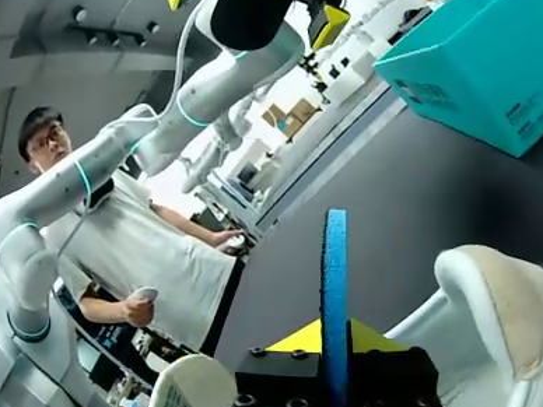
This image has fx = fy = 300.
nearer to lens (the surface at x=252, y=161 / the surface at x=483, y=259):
The surface at x=483, y=259.
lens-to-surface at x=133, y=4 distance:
2.67 metres.
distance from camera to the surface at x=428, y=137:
0.42 metres.
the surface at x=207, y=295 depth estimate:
0.88 metres.
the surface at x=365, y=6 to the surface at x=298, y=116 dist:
2.03 metres.
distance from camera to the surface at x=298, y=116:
4.32 metres.
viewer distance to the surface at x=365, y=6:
3.52 metres.
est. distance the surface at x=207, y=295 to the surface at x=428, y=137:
0.76 metres.
